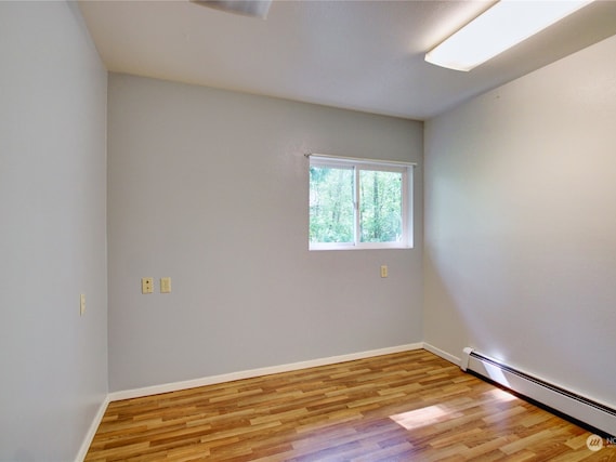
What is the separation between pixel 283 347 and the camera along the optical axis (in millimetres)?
2904

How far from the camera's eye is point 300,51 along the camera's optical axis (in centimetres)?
208

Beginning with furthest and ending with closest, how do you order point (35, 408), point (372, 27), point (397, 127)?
point (397, 127)
point (372, 27)
point (35, 408)

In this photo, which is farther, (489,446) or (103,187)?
(103,187)

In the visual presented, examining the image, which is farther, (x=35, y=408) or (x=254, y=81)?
(x=254, y=81)

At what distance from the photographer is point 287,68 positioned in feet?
7.60

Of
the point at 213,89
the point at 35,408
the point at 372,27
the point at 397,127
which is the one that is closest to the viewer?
the point at 35,408

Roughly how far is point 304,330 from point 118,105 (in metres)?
2.40

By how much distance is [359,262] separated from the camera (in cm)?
318

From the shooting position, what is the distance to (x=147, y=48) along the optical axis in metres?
2.10

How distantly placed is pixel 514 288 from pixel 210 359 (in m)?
2.55

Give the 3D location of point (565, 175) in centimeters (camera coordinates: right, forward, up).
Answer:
(178, 211, 38)

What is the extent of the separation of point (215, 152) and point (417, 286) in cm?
246

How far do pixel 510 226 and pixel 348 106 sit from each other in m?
1.79

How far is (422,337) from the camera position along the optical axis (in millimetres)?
3457

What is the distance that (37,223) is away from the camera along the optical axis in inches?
51.2

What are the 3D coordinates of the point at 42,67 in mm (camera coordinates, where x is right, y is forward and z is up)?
(-1087, 1349, 672)

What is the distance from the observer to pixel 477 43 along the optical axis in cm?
188

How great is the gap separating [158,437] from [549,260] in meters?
2.88

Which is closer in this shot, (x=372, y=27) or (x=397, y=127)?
(x=372, y=27)

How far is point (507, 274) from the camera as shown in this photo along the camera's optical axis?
8.27 ft

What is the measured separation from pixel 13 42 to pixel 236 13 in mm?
947

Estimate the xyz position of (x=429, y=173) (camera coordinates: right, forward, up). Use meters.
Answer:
(1.32, 3.37, 0.62)
